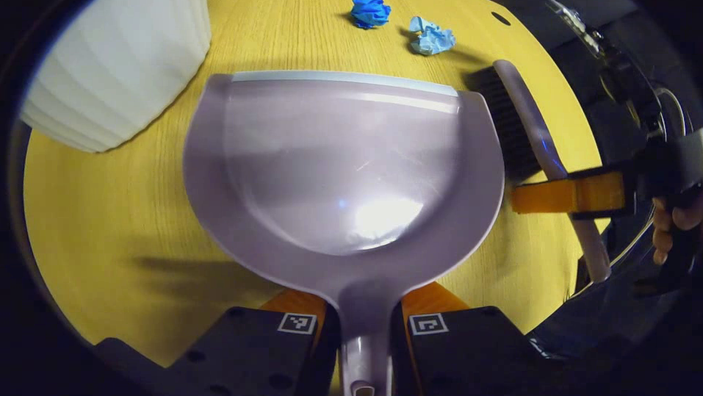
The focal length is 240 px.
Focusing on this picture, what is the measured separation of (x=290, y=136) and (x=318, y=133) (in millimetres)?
18

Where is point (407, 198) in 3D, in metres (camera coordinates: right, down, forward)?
(0.035, 0.001, 0.145)

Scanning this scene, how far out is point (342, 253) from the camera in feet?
0.437

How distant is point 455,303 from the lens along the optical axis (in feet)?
0.292

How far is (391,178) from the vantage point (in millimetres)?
146

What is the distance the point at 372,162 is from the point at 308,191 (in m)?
0.044

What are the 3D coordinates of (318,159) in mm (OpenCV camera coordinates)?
(-20, -26, 141)

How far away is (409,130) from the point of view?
0.146 metres

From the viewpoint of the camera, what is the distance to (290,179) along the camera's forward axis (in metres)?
0.138

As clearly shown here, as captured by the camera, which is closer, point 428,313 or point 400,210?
point 428,313

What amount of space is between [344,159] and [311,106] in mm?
44

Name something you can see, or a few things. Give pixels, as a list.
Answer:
- ribbed white bin (120, 67)
- yellow wooden desktop (113, 207)

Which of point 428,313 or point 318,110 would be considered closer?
point 428,313

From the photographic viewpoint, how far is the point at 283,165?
5.43 inches

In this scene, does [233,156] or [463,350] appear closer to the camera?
[463,350]

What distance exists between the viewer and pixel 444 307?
0.088 meters

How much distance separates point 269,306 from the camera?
9.2 centimetres

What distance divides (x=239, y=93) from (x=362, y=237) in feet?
0.433
